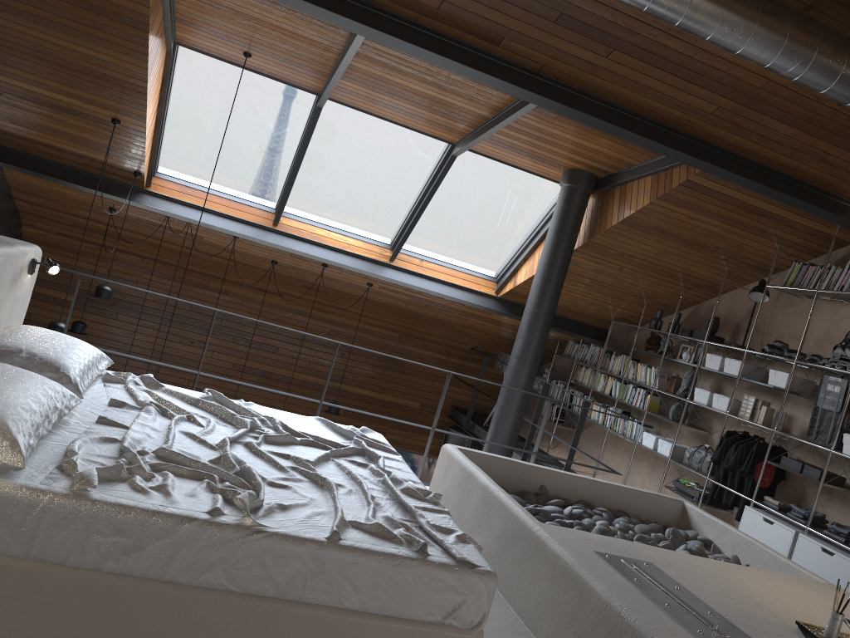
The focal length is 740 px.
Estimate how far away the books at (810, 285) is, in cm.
600.5
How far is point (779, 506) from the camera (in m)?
5.724
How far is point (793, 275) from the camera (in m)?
6.176
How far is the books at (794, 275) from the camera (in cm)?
617.6
